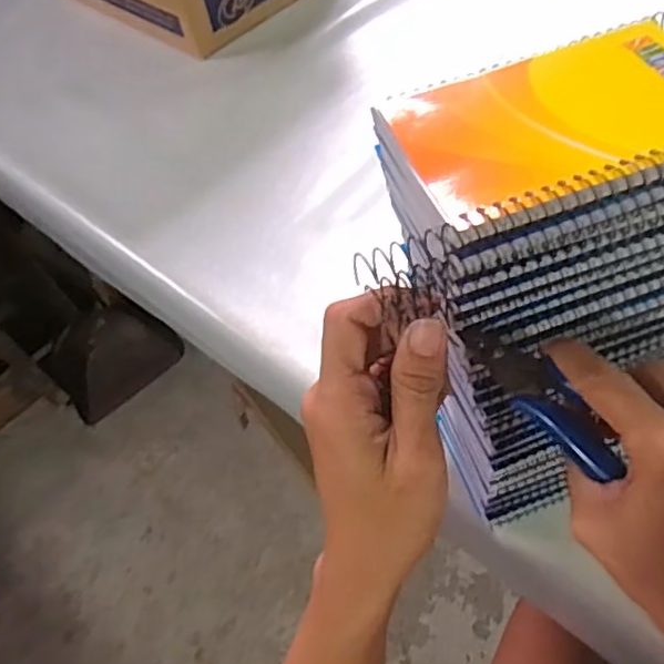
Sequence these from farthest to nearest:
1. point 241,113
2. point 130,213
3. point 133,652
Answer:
point 133,652 > point 241,113 > point 130,213

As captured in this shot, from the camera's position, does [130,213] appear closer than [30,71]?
Yes

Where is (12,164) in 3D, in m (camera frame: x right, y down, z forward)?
(-0.323, -0.175, 0.732)

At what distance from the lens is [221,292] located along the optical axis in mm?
611

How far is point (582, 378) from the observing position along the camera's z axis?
256mm

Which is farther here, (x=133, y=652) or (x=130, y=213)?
(x=133, y=652)

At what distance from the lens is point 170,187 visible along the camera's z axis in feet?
2.243

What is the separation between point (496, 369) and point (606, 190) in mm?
86

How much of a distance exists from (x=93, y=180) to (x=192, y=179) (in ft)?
0.309

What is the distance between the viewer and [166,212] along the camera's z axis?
66.7 centimetres

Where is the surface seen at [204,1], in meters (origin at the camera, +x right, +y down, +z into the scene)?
(-0.140, -0.370, 0.757)

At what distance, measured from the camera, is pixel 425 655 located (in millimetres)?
1148

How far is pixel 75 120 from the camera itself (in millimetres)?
746

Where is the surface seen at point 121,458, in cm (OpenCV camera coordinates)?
(-41.0, 24.6, 143.9)

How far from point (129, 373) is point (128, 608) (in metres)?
0.474

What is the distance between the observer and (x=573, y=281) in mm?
281

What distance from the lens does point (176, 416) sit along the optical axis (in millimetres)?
1461

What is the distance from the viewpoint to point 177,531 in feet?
4.375

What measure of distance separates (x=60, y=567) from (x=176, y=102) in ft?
3.113

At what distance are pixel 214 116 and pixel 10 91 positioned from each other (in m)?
0.236

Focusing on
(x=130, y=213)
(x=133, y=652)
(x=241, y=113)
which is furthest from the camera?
(x=133, y=652)

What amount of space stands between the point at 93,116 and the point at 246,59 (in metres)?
0.185

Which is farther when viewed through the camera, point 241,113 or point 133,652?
point 133,652
